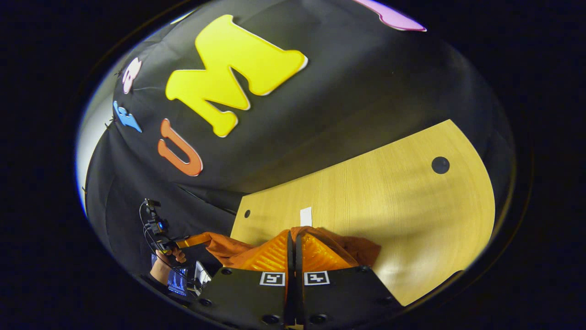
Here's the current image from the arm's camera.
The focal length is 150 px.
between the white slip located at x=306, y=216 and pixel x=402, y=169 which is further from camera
the white slip located at x=306, y=216

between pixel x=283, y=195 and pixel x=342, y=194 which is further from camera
pixel x=283, y=195

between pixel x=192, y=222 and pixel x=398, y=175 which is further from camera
pixel x=192, y=222

